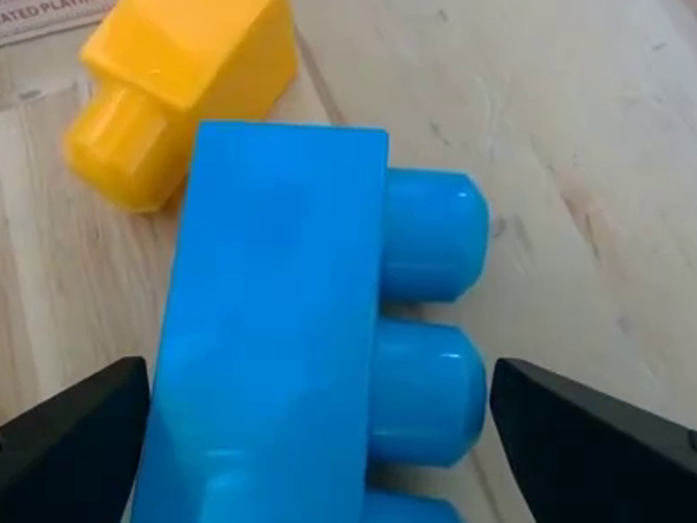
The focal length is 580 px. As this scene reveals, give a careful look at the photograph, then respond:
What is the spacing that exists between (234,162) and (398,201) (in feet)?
0.103

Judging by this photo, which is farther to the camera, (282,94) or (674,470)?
(282,94)

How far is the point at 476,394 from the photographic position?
99 millimetres

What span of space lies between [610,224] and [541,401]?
0.190 ft

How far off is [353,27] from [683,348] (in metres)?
0.106

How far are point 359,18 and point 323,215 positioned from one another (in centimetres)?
7.0

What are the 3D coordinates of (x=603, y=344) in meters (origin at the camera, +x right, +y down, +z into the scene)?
(0.053, 0.018, 0.128)

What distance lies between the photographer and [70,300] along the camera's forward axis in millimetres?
130

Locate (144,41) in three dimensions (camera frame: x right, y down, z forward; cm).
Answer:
(-4.4, -4.7, 12.0)

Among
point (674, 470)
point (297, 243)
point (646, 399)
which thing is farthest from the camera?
point (646, 399)

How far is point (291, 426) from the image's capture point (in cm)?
9.2

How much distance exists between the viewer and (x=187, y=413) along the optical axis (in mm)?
90

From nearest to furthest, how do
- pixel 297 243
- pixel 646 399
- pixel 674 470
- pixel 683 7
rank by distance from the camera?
pixel 674 470, pixel 297 243, pixel 646 399, pixel 683 7

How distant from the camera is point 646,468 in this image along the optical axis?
73 mm

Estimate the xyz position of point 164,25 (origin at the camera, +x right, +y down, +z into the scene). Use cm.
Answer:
(-4.0, -5.1, 12.1)

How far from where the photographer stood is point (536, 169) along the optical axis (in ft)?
0.456

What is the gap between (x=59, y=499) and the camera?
66 mm

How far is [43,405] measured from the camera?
0.253 ft

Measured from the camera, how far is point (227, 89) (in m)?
0.125

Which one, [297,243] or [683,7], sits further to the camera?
[683,7]

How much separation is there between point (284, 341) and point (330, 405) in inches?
0.52

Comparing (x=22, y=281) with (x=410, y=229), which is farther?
(x=22, y=281)

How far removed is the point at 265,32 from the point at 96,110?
0.041m
